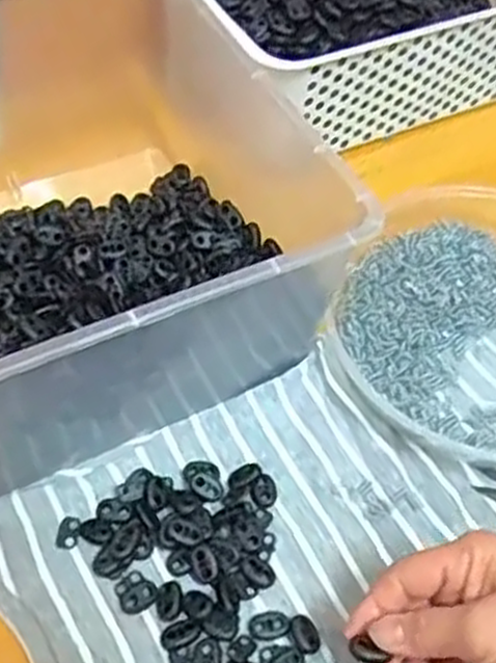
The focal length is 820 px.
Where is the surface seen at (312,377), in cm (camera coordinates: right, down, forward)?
(4.3, 3.1, 53.8)

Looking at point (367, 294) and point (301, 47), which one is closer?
point (367, 294)

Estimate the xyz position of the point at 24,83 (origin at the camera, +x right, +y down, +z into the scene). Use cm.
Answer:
(-20.1, -22.2, 74.9)

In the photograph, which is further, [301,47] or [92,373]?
[301,47]

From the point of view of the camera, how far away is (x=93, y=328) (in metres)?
0.39

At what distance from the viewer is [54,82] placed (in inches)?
29.63

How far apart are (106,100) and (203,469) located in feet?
1.34

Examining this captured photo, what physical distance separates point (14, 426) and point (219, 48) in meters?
0.30

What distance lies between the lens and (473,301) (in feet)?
1.91

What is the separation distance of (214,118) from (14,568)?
0.36m

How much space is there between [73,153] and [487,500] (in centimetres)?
50.2

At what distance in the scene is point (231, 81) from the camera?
60.3cm

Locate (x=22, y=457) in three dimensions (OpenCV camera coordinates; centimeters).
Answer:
(-13.6, 7.6, 49.7)

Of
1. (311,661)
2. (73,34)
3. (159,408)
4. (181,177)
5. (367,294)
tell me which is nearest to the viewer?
(311,661)

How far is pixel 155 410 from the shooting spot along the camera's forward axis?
52.4 cm

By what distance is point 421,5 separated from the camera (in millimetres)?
711

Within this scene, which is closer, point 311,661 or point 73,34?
point 311,661

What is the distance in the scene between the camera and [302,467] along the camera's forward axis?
0.51m

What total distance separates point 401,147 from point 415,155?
0.02m

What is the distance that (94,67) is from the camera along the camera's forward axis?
75.0 centimetres

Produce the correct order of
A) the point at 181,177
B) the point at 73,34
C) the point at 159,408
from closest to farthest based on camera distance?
the point at 159,408 → the point at 181,177 → the point at 73,34

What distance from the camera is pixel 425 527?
0.48 m

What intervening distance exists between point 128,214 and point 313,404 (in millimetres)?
204
